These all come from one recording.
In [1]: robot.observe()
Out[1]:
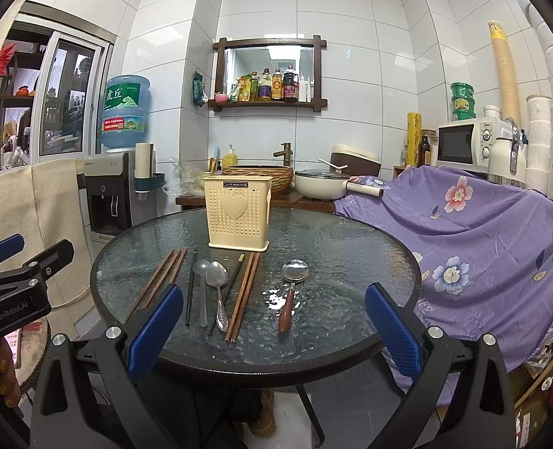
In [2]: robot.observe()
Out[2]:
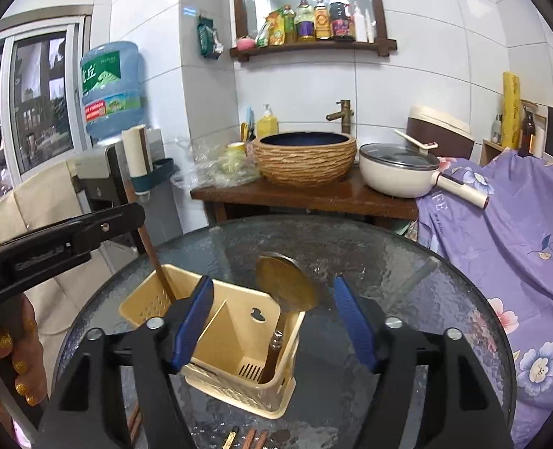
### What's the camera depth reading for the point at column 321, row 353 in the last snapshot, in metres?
0.262 m

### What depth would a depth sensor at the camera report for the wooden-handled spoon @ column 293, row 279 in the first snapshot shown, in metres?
0.368 m

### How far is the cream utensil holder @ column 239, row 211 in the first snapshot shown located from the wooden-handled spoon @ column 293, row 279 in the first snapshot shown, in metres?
0.187 m

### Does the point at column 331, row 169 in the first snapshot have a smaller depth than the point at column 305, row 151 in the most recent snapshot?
No

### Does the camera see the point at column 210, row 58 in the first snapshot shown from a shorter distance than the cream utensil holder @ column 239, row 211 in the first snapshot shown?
No

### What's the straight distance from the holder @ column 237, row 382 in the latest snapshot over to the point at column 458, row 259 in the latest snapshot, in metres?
0.634 m

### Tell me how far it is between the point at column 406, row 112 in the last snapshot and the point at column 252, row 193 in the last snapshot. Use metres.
0.783 m

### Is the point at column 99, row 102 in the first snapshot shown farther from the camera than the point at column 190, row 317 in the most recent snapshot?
Yes

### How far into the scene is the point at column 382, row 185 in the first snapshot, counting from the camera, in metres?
0.971 m

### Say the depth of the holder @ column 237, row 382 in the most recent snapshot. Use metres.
0.108 m

